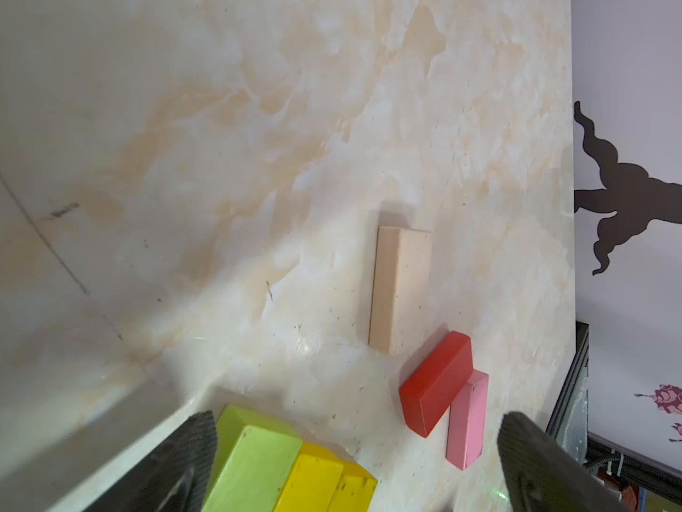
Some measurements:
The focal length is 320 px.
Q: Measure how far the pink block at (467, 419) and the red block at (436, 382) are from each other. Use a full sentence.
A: The straight-line distance between the pink block at (467, 419) and the red block at (436, 382) is 2.4 inches.
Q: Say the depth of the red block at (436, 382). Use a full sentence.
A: The depth of the red block at (436, 382) is 7.2 inches.
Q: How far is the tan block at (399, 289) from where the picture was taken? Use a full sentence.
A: The tan block at (399, 289) lies at roughly 6.2 inches from the camera.
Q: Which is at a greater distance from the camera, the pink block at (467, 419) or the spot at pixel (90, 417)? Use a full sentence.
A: Of the pink block at (467, 419) and the spot at pixel (90, 417), the camera is farther from the pink block at (467, 419).
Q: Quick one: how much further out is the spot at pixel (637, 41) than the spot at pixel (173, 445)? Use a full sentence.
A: The spot at pixel (637, 41) is more remote from the camera than the spot at pixel (173, 445) by 10.7 inches.
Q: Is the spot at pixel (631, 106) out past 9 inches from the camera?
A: Yes
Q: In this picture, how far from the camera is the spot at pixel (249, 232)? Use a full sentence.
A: The spot at pixel (249, 232) appears at a camera distance of 4.2 inches.
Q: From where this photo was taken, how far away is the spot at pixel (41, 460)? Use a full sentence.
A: The spot at pixel (41, 460) lies at roughly 3.1 inches from the camera.
